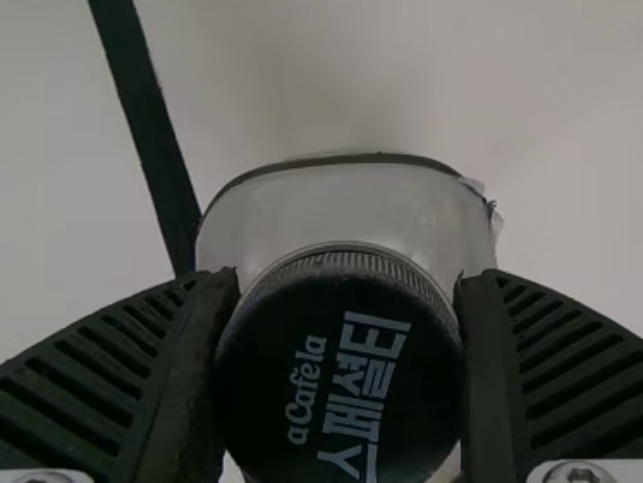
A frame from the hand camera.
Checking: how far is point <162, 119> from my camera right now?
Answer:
309 mm.
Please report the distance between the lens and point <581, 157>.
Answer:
289 mm.
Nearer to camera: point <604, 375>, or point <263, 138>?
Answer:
Point <604, 375>.
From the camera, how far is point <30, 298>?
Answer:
321 mm.
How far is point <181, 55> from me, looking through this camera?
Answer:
306 mm.
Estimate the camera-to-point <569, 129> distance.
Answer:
289 mm.
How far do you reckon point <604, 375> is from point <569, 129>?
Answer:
227 mm.
